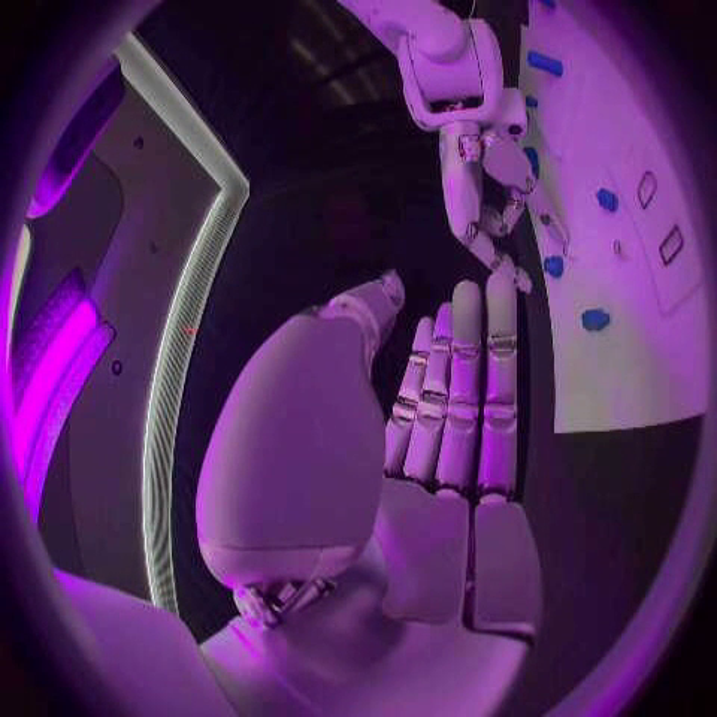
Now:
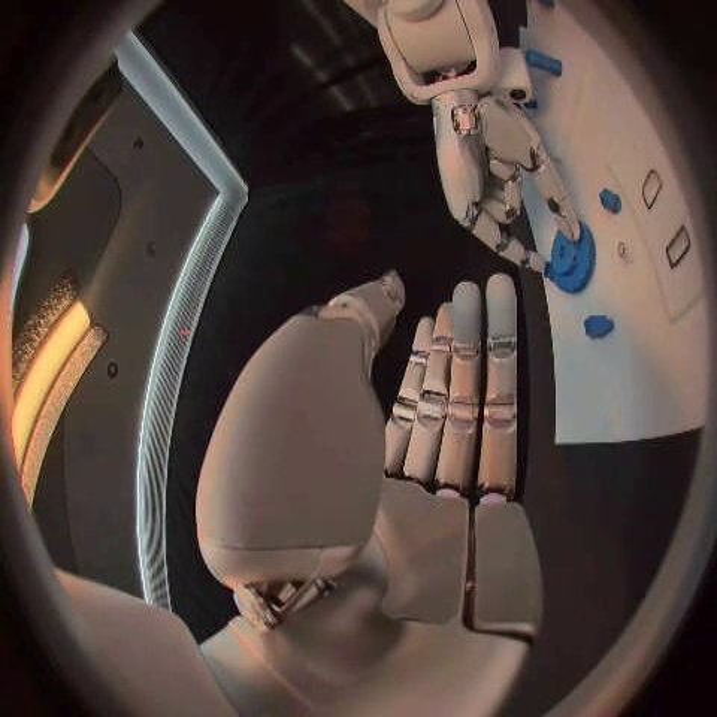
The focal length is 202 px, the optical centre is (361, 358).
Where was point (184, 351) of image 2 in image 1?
[187, 349]
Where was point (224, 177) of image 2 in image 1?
[226, 173]
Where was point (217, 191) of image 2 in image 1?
[218, 188]
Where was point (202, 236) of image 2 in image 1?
[203, 234]
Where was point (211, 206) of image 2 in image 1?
[213, 203]
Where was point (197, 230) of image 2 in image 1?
[198, 228]
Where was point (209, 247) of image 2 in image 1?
[211, 244]
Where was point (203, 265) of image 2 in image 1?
[205, 262]
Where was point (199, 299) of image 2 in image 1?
[201, 297]
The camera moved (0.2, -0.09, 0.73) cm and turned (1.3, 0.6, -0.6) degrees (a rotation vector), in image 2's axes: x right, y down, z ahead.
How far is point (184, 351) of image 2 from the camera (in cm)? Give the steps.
In image 1: (187, 349)
Lens distortion: too large to triangulate
Depth by eye ≈ 100.7 cm
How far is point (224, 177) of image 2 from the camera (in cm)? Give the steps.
In image 1: (226, 173)
Lens distortion: too large to triangulate
Depth by eye ≈ 122.7 cm
